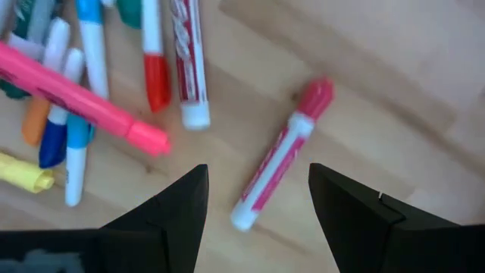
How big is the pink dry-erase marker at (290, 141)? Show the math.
Physical size ≈ 12.3 cm
Endpoints: (237, 228), (328, 80)
Size in pixels = √((328 − 237)² + (228 − 80)²) = 174 px
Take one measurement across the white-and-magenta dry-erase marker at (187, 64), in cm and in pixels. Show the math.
Physical size ≈ 1.6 cm
Endpoints: (176, 66), (203, 63)
Size in pixels = √((203 − 176)² + (66 − 63)²) = 27 px
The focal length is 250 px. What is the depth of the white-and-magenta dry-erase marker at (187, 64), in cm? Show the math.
Distance from the camera = focal length × physical size ÷ size in pixels = 250 × 1.6 ÷ 27 = 14.8 cm
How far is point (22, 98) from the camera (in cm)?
16.2
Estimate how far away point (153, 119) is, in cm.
17.4
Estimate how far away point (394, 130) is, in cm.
17.6
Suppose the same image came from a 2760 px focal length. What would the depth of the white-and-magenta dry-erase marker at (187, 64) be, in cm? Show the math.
Distance from the camera = focal length × physical size ÷ size in pixels = 2760 × 1.6 ÷ 27 = 163.6 cm
